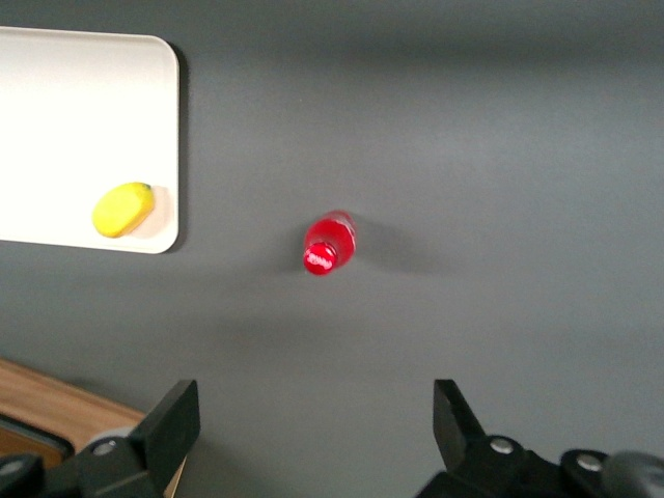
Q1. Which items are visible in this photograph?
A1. A tray, a yellow fruit, a red bottle, a wooden box and black gripper fingers.

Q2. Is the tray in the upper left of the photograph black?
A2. No, the tray in the upper left is white.

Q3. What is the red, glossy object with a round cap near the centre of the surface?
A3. A small bottle.

Q4. What's the 3D distance the bottle near (329, 245) to the spot at (11, 329)?
A4. 0.525 metres.

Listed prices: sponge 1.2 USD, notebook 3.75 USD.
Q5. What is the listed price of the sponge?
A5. The listed price of the sponge is 1.2 USD.

